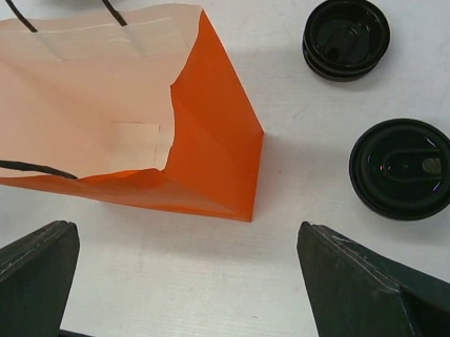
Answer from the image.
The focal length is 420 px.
If an object sitting exactly at the photo's centre swapped places with the orange bag near <138, 113>, which way would that object move, left or right?
a. right b. left
Answer: b. left
Which direction in the camera image, right or left, would you advise sending the gripper so it ends up farther from the lid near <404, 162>?
a. left b. right
Answer: a. left
